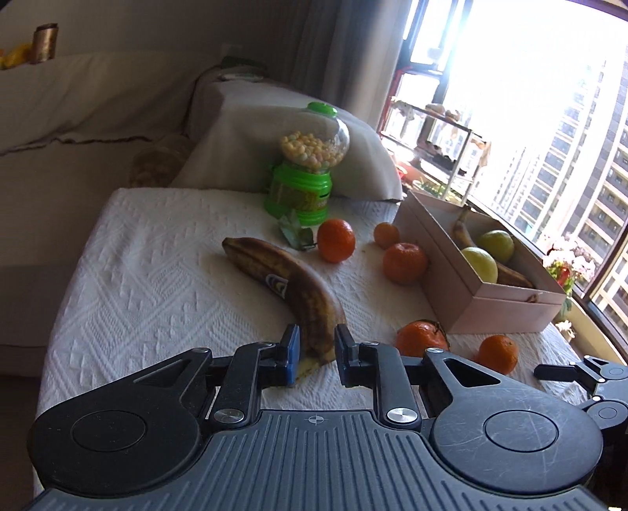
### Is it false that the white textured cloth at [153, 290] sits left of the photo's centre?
no

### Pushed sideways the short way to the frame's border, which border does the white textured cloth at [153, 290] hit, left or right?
left

